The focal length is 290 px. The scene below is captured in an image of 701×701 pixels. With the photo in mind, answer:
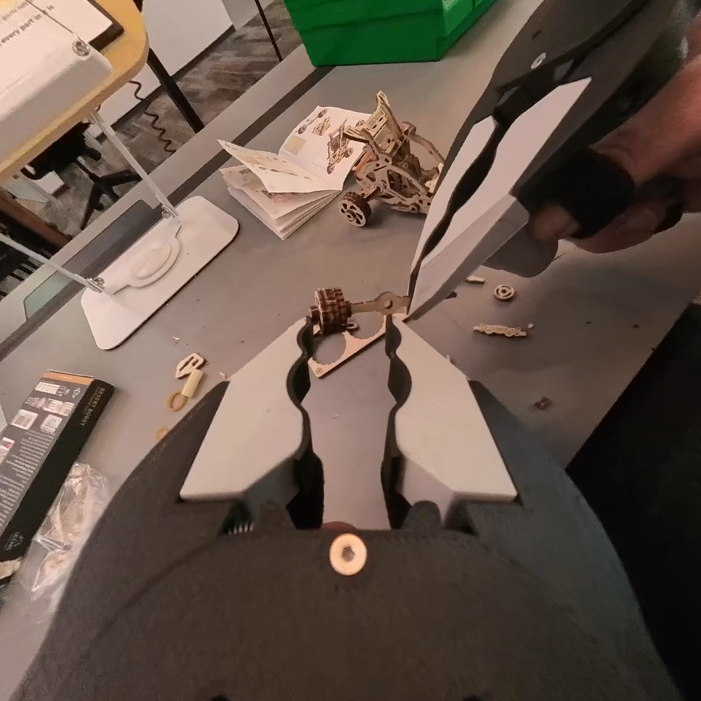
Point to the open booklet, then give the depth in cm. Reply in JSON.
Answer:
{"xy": [280, 182], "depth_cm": 31.0}

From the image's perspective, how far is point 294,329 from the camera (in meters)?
0.120

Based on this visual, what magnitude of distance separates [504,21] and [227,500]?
614mm

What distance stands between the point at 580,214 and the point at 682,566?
157mm

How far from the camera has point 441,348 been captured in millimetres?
213

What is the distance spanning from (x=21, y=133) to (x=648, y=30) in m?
0.395

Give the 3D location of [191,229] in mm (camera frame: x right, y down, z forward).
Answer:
(-219, -166, 404)

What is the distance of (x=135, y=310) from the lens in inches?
14.15

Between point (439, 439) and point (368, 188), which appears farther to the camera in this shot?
point (368, 188)

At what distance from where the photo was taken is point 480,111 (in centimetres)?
15.2

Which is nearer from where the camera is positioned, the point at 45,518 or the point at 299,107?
the point at 45,518

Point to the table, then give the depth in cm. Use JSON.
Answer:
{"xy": [265, 273], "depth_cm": 31.7}

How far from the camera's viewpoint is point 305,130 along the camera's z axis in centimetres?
39.9

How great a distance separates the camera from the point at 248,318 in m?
0.294

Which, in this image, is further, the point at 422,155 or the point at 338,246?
the point at 422,155

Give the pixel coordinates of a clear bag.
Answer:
[64, 523]

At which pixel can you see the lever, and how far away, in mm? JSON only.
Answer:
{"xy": [379, 304], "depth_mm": 144}

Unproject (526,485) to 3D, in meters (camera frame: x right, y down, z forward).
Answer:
(0.038, 0.029, 0.064)

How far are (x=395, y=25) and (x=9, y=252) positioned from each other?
6.531ft

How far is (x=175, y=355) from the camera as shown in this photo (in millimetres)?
305

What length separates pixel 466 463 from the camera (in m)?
0.068
